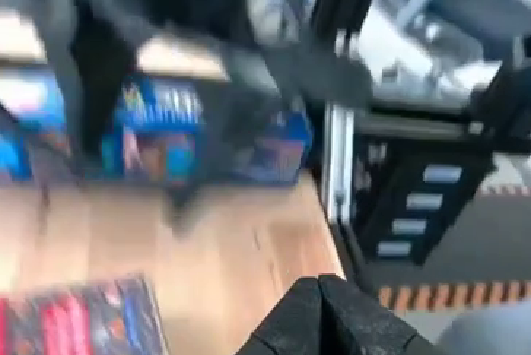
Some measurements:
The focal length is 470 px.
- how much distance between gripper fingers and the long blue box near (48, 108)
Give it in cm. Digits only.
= 28.3
